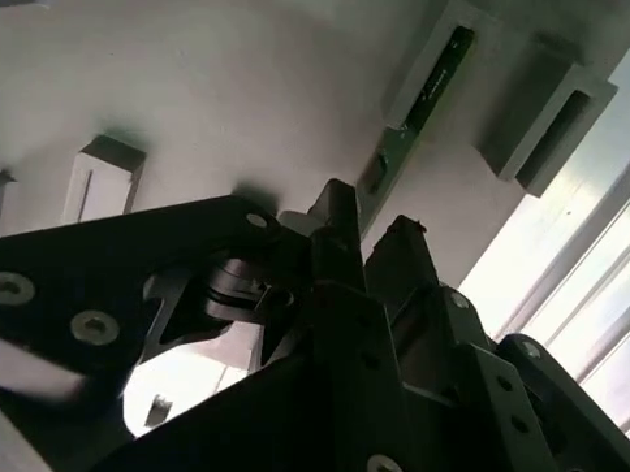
- depth from camera for the spot at pixel (121, 59)
[cm] Just the number.
= 15.5
- Now determine: the spot at pixel (451, 337) or the spot at pixel (499, 85), which is farther from the camera?
= spot at pixel (499, 85)
- Quick one: depth of the spot at pixel (96, 117), in cm? Just the number.
= 16.4
- how far the spot at pixel (311, 151) from the spot at pixel (39, 232)
[cm] Just the number.
= 9.5
